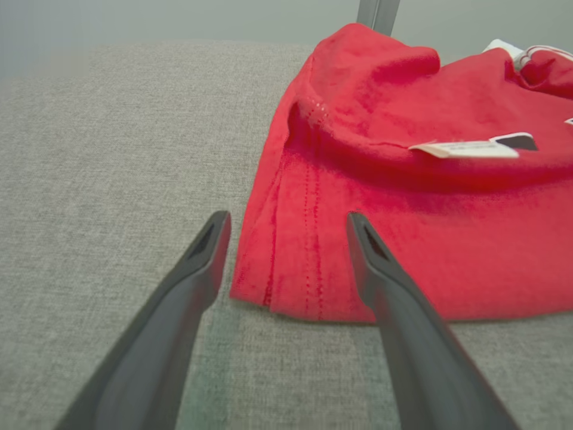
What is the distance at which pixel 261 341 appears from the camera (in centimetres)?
10.6

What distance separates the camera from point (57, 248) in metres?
0.126

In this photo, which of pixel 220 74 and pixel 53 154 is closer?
pixel 53 154

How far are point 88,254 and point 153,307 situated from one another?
3.14 inches

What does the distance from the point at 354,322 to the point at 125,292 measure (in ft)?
0.296

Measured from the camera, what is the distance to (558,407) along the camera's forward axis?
0.318 feet

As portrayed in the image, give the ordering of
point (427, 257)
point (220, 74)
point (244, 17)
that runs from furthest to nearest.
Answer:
point (244, 17) → point (220, 74) → point (427, 257)

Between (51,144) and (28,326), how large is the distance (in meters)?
0.120

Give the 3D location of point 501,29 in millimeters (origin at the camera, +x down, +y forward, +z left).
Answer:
(-361, 548, -419)

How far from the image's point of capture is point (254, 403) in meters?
0.095

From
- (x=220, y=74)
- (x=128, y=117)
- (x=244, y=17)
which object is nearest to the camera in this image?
(x=128, y=117)

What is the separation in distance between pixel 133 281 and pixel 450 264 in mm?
129

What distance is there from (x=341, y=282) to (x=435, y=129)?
121mm

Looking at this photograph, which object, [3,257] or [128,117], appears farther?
[128,117]

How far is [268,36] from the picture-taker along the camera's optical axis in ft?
1.894

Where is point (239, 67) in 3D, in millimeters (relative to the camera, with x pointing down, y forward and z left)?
(-126, 244, 41)

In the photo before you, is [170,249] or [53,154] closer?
[170,249]

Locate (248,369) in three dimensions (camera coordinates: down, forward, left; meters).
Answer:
(0.053, 0.101, 0.013)

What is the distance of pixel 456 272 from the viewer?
4.62 inches

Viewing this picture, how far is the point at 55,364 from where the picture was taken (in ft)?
0.324

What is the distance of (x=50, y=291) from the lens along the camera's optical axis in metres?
0.114

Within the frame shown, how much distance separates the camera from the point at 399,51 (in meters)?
0.203

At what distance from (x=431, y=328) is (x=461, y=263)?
0.066 meters
